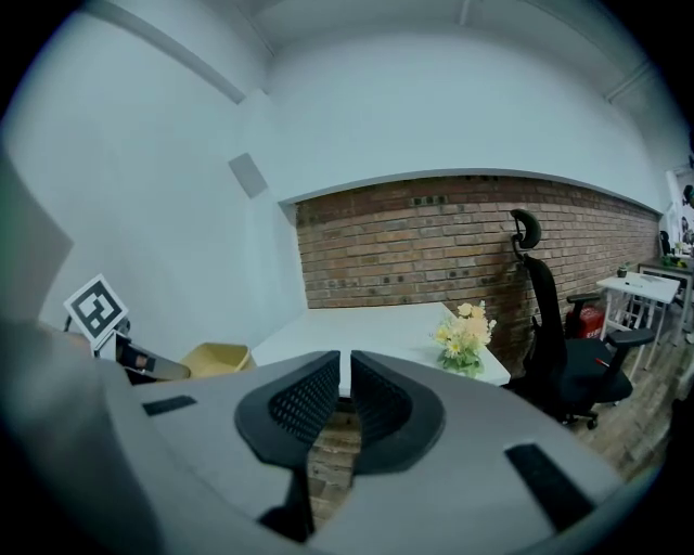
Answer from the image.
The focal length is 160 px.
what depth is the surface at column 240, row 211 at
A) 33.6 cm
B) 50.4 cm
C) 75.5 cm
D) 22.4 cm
C)
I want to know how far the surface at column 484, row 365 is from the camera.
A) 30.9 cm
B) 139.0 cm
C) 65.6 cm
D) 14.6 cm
A)
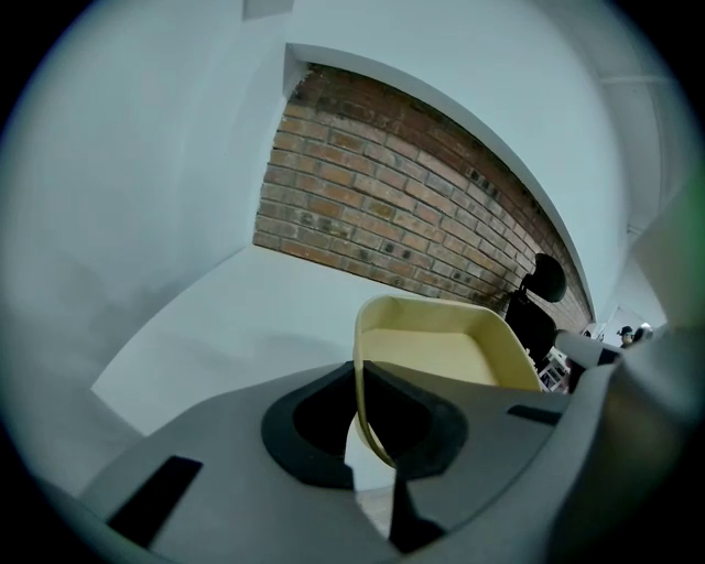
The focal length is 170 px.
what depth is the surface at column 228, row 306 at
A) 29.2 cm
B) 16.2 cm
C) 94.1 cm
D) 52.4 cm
A)
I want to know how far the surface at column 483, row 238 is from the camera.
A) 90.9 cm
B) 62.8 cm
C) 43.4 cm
B)
